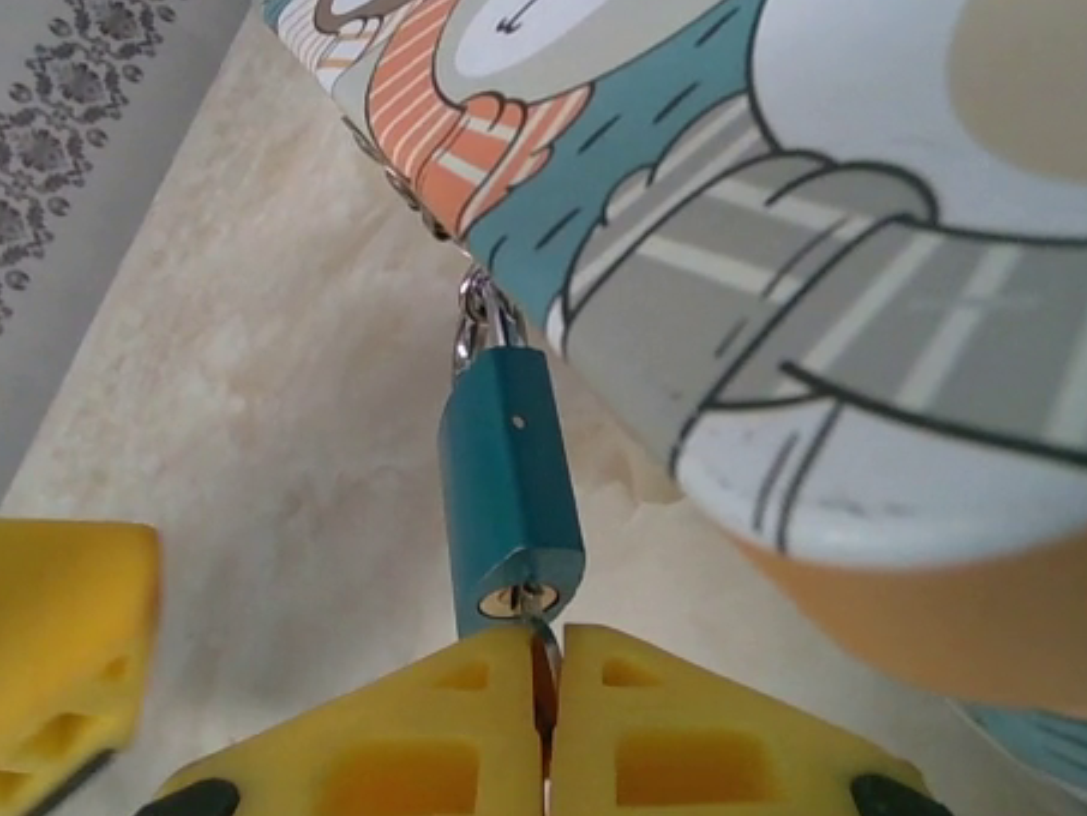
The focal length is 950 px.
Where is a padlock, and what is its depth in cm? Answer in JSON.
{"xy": [509, 469], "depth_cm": 9.3}
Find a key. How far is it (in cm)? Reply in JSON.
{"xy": [541, 654], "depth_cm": 8.3}
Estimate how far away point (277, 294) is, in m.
0.367
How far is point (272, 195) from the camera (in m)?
0.432
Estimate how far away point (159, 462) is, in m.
0.377
